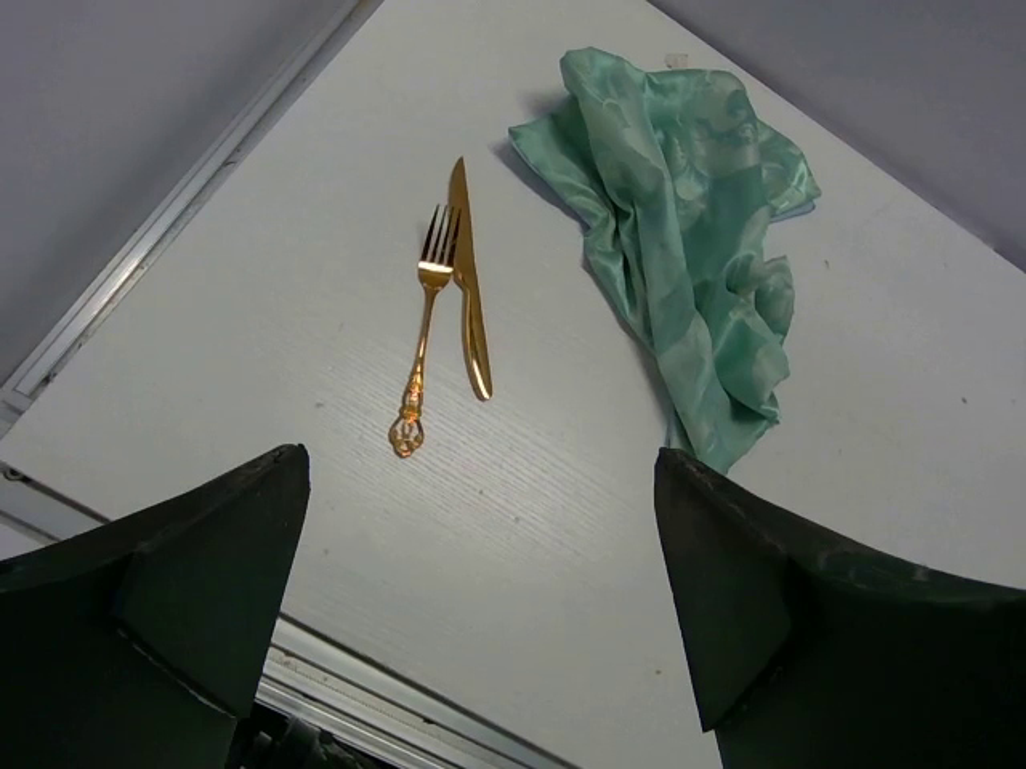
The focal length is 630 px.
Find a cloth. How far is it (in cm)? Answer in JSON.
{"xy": [690, 159], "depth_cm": 59.7}
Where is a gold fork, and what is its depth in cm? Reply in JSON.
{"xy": [440, 244], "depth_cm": 52.0}
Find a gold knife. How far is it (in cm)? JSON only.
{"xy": [475, 345], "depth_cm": 50.5}
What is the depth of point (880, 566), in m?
0.079
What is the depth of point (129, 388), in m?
0.429
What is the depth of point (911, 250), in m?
0.685
